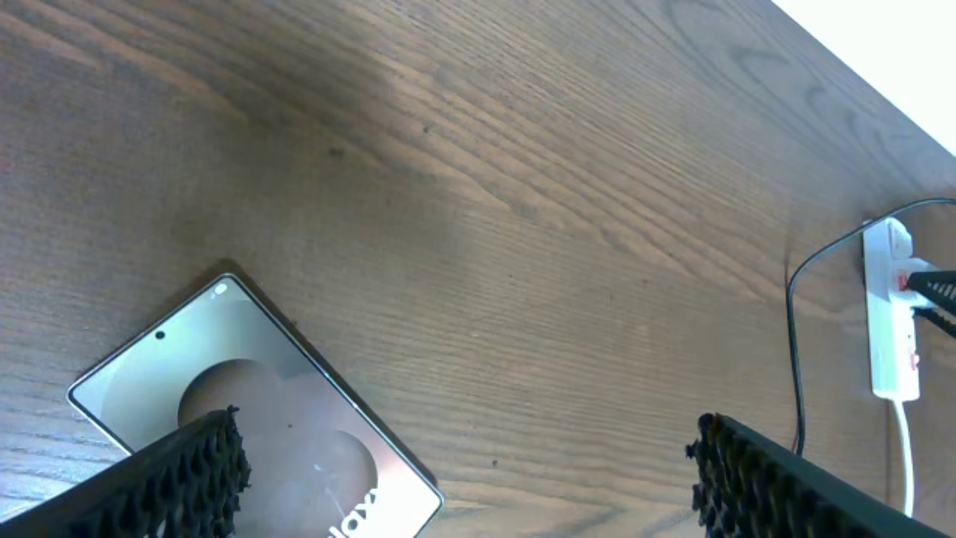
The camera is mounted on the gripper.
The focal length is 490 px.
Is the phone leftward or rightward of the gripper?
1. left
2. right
1
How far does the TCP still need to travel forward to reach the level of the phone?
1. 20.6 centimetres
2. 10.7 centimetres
2
